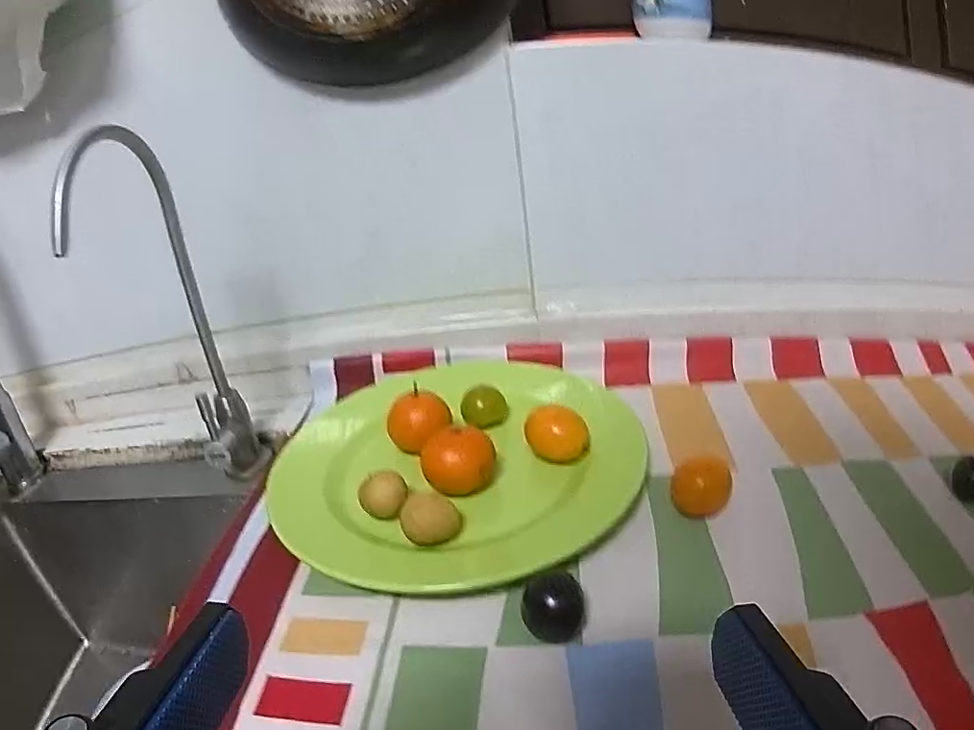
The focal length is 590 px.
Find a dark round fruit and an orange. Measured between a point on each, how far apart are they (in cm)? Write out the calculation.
Dark round fruit: pixel (553, 596), depth: about 23.1 cm
Orange: pixel (457, 461), depth: about 30.7 cm
Offset across the image: about 6.6 cm
Depth offset = 30.7 - 23.1 = 7.6 cm
Distance = sqrt(offset across the image^2 + depth offset^2) = sqrt(6.6^2 + 7.6^2) = 10.1 cm
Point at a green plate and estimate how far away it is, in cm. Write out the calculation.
Location: (537, 513)
Edges: (269, 516), (645, 441)
Size in pixels = sqrt((645 - 269)^2 + (516 - 441)^2) = 383 px
True size: about 20.9 cm
Depth = focal length * true size / size in pixels = 590 * 20.9 / 383 = 32.2 cm
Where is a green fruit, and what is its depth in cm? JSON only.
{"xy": [484, 404], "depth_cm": 36.8}
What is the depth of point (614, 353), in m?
0.423
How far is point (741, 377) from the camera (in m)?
0.403
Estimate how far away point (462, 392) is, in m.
0.403
